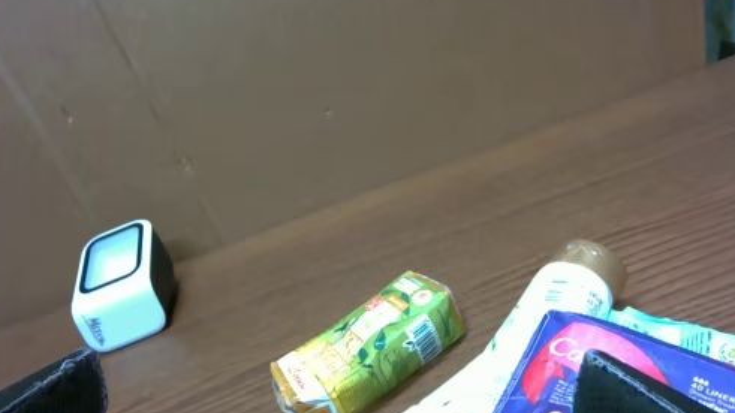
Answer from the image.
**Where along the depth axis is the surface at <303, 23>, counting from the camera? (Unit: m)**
0.558 metres

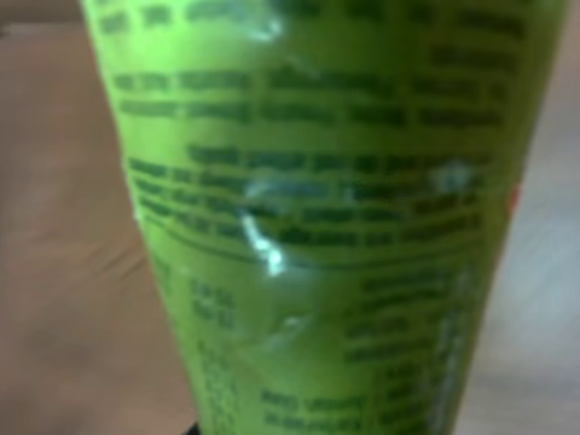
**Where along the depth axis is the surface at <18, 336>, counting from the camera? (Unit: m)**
0.428 metres

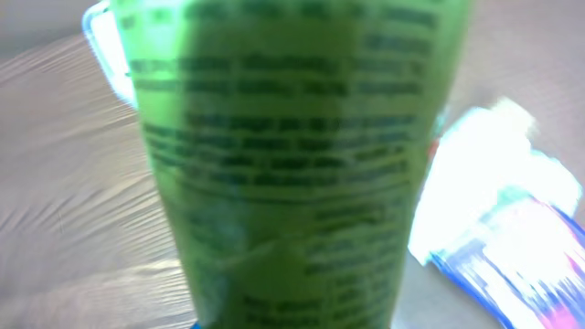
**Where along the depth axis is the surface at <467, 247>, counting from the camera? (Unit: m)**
0.312 metres

